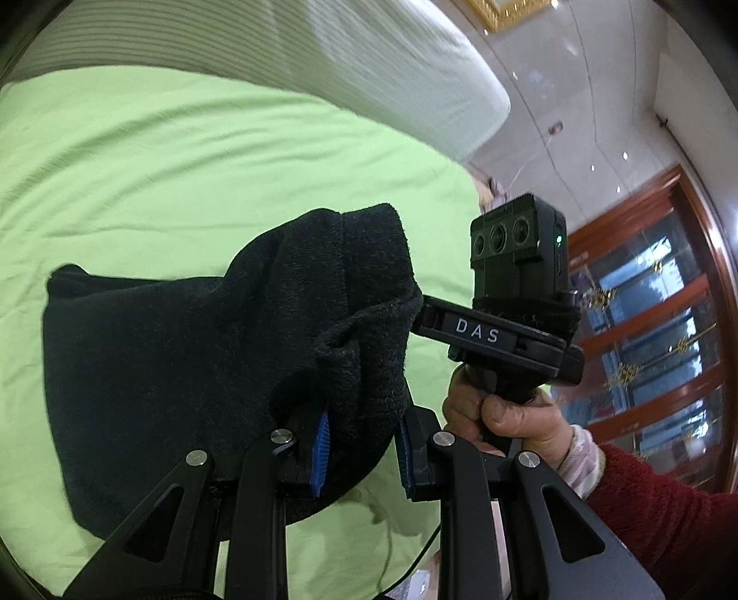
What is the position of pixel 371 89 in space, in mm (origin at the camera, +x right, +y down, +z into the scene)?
(16, -493, 500)

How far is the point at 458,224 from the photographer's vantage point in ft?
2.238

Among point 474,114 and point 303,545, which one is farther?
point 474,114

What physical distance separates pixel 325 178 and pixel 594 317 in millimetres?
2595

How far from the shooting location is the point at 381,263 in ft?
0.355

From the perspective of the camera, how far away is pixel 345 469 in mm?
106

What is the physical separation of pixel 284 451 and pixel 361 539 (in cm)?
26.6

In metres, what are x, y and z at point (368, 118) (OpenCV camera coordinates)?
(0.011, -0.460, 0.576)

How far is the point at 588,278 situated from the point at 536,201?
8.247 feet

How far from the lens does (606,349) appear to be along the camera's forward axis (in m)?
1.697

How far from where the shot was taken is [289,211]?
1.170 ft

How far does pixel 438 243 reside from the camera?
22.09 inches

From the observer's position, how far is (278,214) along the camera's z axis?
34.3 cm

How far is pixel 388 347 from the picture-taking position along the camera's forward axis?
0.090 meters

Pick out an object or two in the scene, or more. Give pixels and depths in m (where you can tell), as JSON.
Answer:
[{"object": "red sleeve", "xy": [668, 516]}, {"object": "green sheet", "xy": [184, 153], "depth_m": 0.271}]

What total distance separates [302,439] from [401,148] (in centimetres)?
70.1

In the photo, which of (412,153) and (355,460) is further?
(412,153)

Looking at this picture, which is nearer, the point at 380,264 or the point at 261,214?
the point at 380,264
